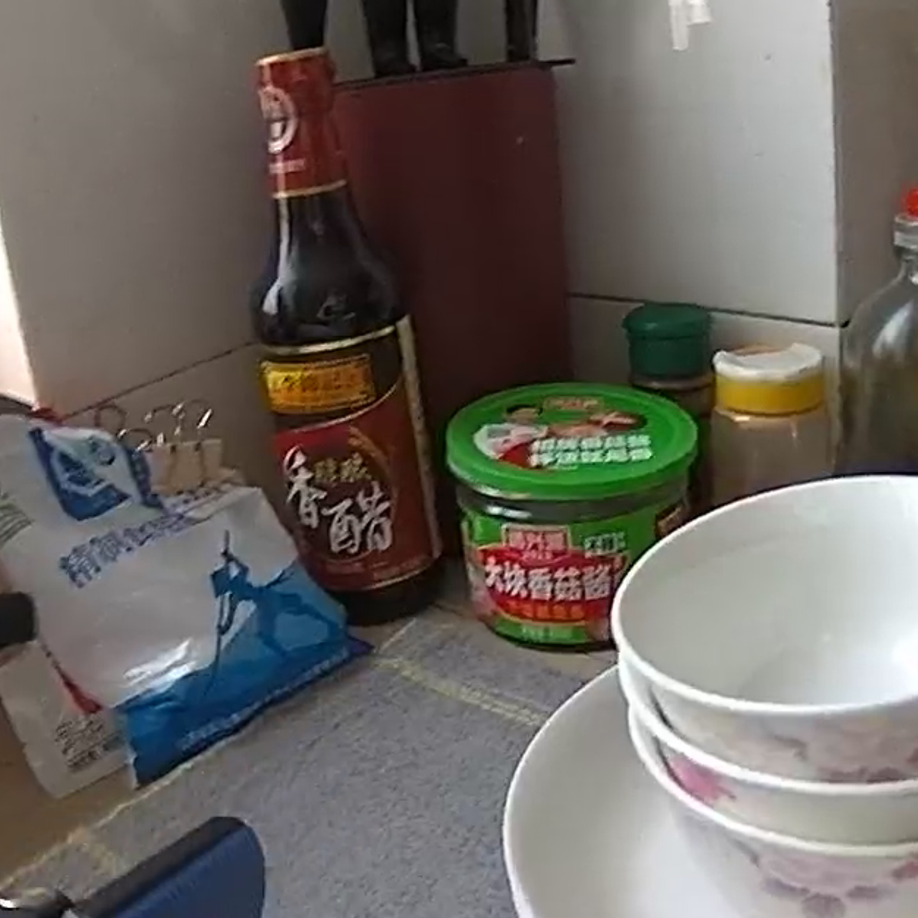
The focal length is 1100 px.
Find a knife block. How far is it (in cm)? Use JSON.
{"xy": [449, 157], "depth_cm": 44.9}
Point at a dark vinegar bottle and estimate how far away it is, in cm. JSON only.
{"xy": [335, 329], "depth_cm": 41.8}
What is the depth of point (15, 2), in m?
0.360
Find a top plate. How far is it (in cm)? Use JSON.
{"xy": [603, 879], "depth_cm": 29.7}
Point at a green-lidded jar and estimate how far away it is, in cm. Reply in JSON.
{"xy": [571, 481], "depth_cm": 40.7}
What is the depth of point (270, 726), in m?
0.401
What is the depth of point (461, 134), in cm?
44.7
